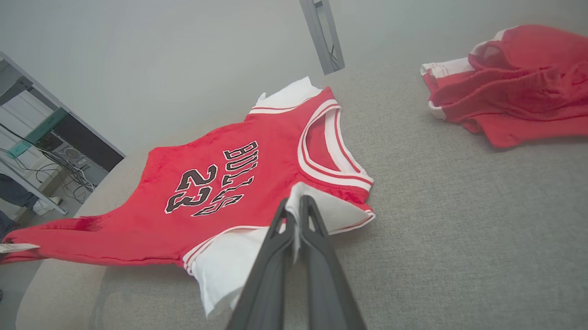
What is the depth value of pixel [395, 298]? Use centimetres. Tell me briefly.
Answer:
From where the picture was taken, pixel [395, 298] is about 16.7 cm away.
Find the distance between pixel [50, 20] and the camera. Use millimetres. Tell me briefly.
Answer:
From the lens, pixel [50, 20] is about 624 mm away.
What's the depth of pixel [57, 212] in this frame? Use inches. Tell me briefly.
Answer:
Pixel [57, 212] sits 52.1 in from the camera.
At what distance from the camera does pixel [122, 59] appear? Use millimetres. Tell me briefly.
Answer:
In this image, the depth of pixel [122, 59] is roughly 717 mm.
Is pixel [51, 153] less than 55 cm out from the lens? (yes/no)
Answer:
no
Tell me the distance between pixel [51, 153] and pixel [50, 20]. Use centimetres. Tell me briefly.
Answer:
distance from pixel [51, 153] to pixel [50, 20] is roughly 81.5 cm
